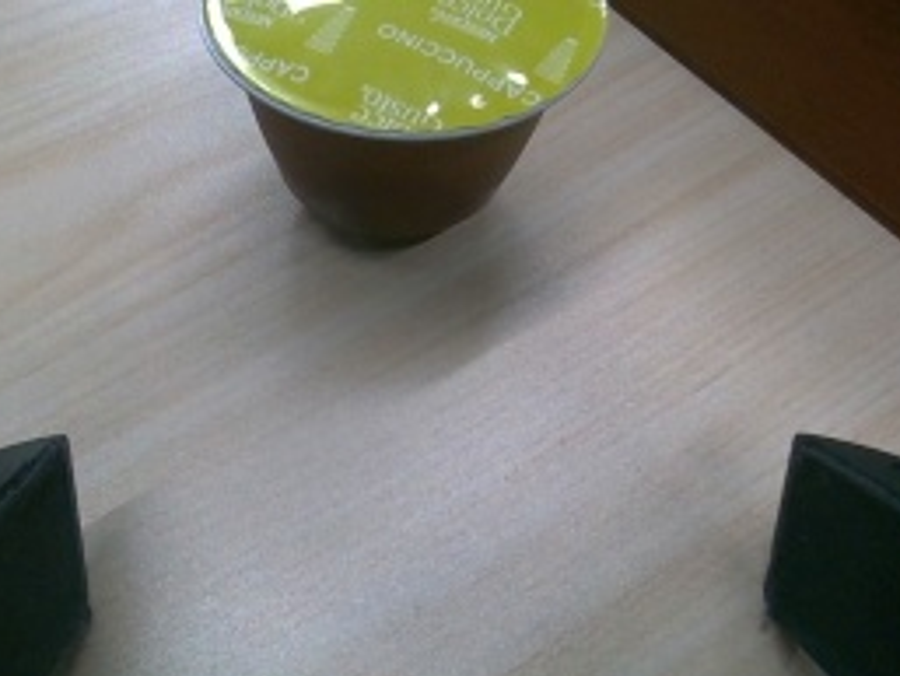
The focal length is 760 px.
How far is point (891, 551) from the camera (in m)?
0.070
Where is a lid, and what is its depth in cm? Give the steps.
Position in the image: (372, 64)
Opposite edges: (222, 66), (590, 66)
Size in pixels = 590 - 222 = 368 px
True size: about 4.9 cm
Distance = focal length * true size / size in pixels = 760 * 4.9 / 368 = 10.1 cm
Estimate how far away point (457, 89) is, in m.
0.099
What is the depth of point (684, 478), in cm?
11.3
